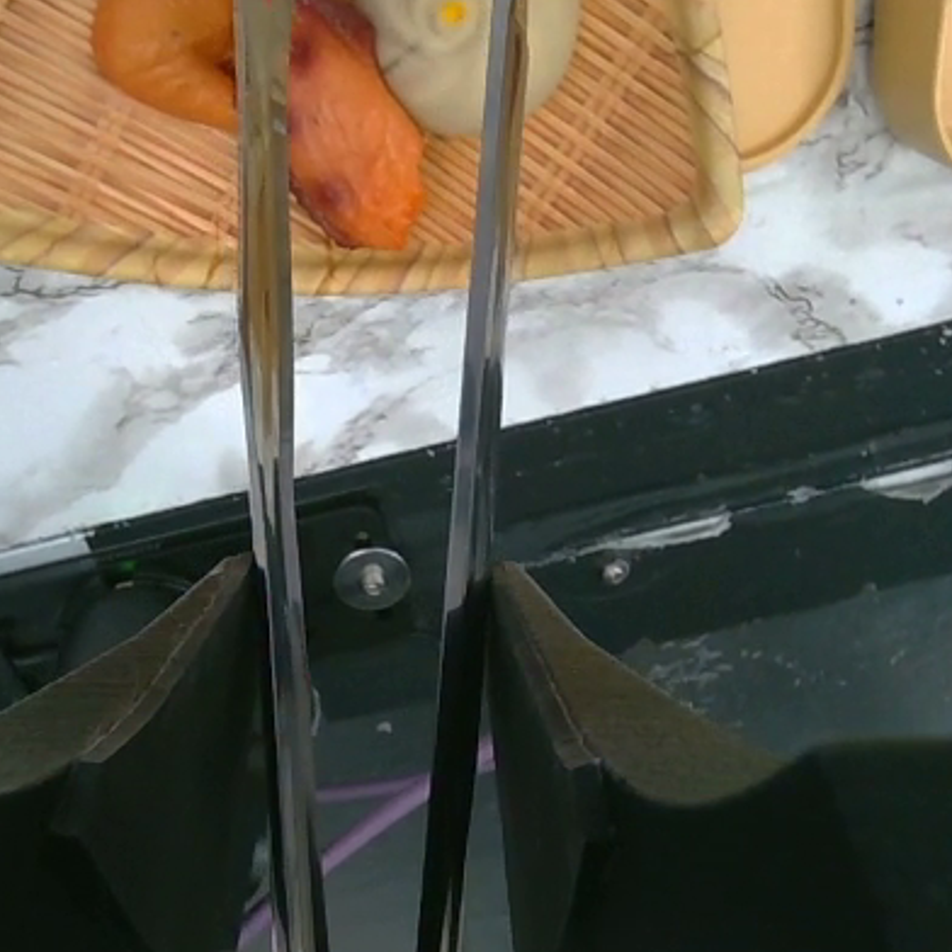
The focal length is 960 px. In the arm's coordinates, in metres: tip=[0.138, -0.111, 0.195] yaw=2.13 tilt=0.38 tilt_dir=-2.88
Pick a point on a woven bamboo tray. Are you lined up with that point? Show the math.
Woven bamboo tray: pixel (23, 163)
Where the gripper would land: (333, 272)
Offset right in the picture ≈ -0.084 m
Offset up in the picture ≈ 0.031 m
Picture right, in the arm's axes = (cos(yaw), sin(yaw)) = (cos(2.13), sin(2.13)) = (-0.531, 0.848)
Picture up, in the arm's axes = (-sin(yaw), cos(yaw)) = (-0.848, -0.531)
Move = offset right * picture right + offset up * picture up = -0.084 * (-0.531, 0.848) + 0.031 * (-0.848, -0.531) = (0.018, -0.088) m
Goal = tip + move = (0.138, -0.111) + (0.018, -0.088) = (0.156, -0.199) m
Length of the move = sqrt(0.018^2 + (-0.088)^2) = 0.090 m
Lined up (within 0.02 m)? 0.090 >= 0.02, so no
